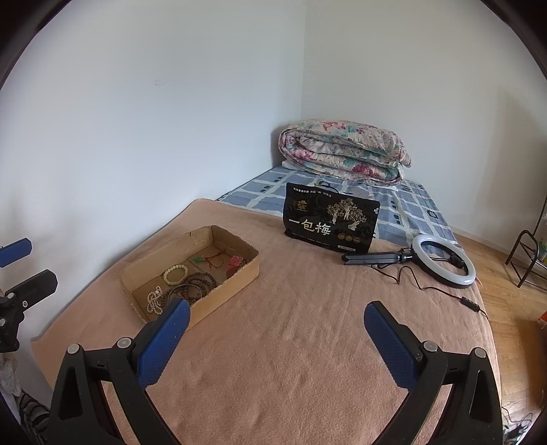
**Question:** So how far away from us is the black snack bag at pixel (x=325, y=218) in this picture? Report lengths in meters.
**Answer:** 0.511

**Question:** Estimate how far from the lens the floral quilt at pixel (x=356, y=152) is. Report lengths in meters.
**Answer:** 1.011

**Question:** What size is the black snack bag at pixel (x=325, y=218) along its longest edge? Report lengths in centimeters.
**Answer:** 23.6

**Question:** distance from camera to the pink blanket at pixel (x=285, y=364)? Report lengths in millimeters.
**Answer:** 284

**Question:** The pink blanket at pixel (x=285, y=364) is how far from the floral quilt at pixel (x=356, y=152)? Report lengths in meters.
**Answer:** 1.066

